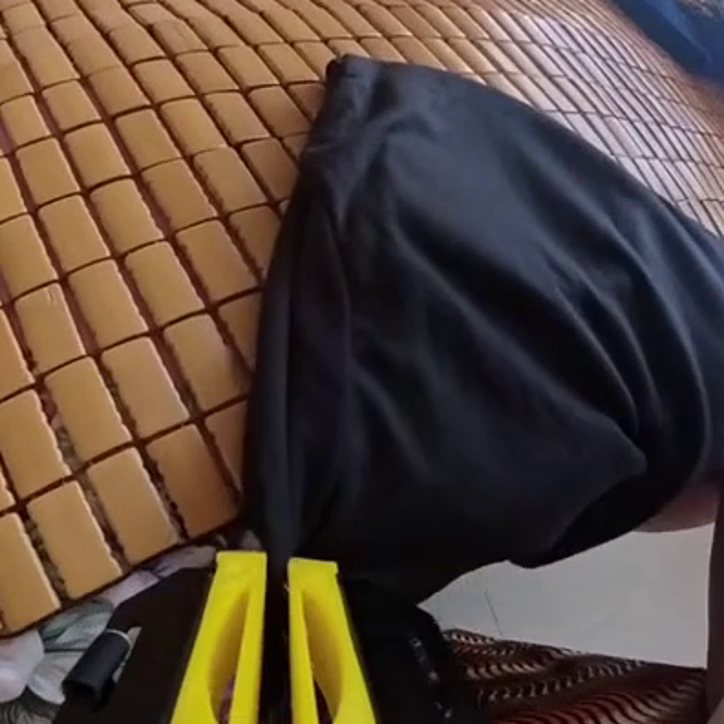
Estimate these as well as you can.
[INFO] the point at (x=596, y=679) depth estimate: 45.4 centimetres
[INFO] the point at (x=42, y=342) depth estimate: 21.7 centimetres
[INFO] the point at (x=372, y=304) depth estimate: 25.8 centimetres
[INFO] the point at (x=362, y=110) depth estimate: 32.7 centimetres
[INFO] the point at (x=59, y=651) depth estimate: 16.9 centimetres
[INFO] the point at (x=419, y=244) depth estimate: 27.7 centimetres
